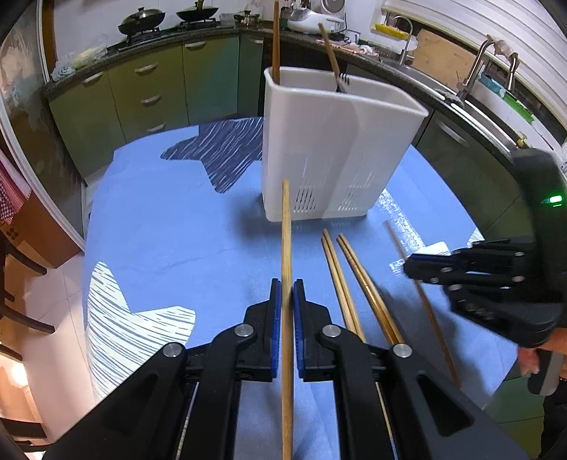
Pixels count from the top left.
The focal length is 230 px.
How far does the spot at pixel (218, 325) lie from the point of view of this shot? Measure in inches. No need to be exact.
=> That's 7in.
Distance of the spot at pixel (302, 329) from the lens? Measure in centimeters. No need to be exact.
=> Roughly 8cm from the viewpoint.
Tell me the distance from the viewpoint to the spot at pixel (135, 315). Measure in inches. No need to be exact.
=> Somewhere near 7in.
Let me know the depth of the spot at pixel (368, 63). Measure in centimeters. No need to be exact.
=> The depth is 65cm.
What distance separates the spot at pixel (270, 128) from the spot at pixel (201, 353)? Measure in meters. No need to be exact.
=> 0.16m or so.
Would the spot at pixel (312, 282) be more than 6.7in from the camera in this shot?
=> yes
